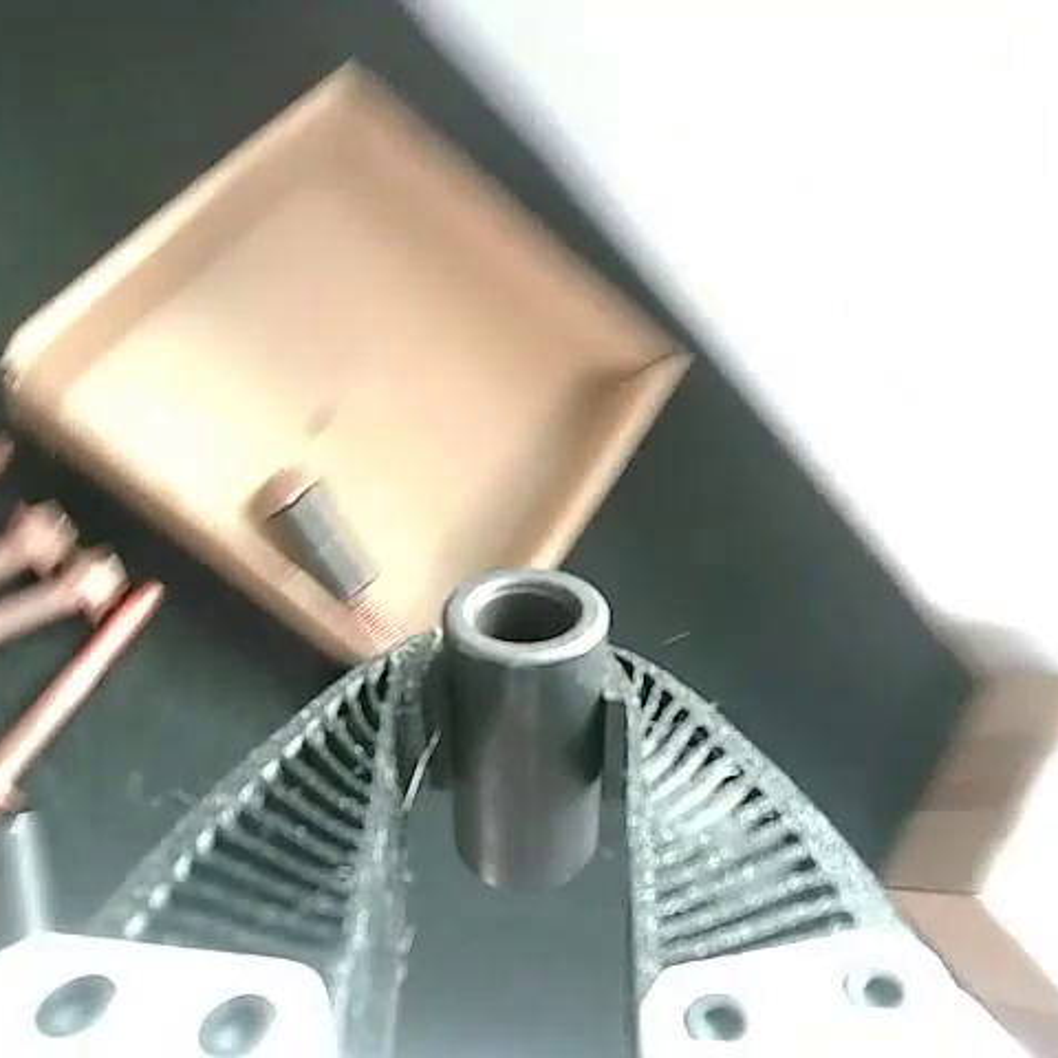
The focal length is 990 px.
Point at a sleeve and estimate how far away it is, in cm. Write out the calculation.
Position in the image: (527, 763)
Opposite edges: (444, 729), (605, 729)
Apparent size = 605 − 444 = 161 px
Real size ≈ 2.0 cm
Distance from the camera = focal length × real size ÷ apparent size = 990 × 2.0 ÷ 161 = 12.3 cm
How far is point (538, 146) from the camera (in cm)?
41.9
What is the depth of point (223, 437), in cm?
32.5
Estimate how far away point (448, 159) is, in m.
0.395
